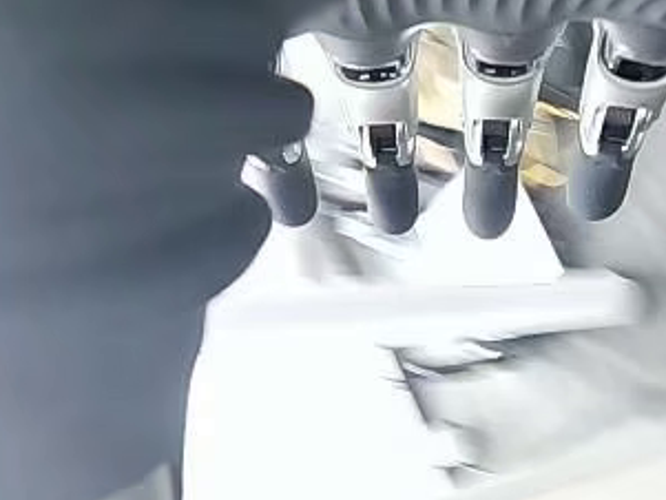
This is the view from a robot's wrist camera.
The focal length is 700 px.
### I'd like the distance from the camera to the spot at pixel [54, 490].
~0.070 meters.

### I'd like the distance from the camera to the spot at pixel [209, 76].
~0.065 meters.

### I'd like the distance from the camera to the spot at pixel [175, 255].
~0.069 meters.

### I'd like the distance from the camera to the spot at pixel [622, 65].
~0.130 meters.

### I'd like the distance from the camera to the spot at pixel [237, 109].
~0.069 meters.

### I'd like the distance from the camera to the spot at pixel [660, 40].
~0.106 meters.

